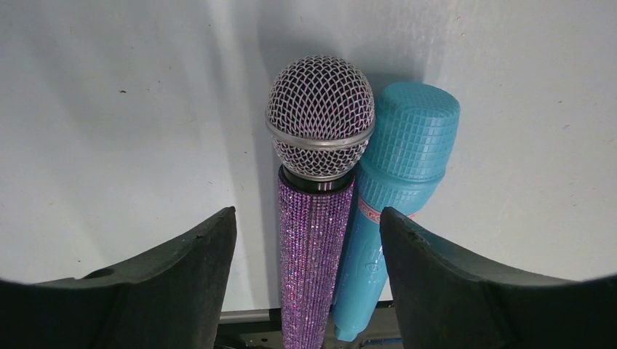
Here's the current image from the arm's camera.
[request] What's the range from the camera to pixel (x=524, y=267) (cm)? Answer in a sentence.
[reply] The depth of pixel (x=524, y=267) is 26.5 cm.
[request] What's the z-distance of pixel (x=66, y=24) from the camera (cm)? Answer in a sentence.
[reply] The distance between the lens and pixel (x=66, y=24) is 14.0 cm.
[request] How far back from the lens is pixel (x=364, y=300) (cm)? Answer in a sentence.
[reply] The picture puts pixel (x=364, y=300) at a depth of 22.7 cm.
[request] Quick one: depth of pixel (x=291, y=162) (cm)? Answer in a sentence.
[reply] The camera sees pixel (x=291, y=162) at a depth of 14.1 cm.
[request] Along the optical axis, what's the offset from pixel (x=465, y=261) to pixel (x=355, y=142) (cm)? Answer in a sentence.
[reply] The depth of pixel (x=355, y=142) exceeds that of pixel (x=465, y=261) by 5.0 cm.
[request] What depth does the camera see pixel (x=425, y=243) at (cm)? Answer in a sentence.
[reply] The camera sees pixel (x=425, y=243) at a depth of 9.5 cm.
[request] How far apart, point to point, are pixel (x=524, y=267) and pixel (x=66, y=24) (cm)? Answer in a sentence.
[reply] The distance separating pixel (x=524, y=267) and pixel (x=66, y=24) is roughly 35.2 cm.
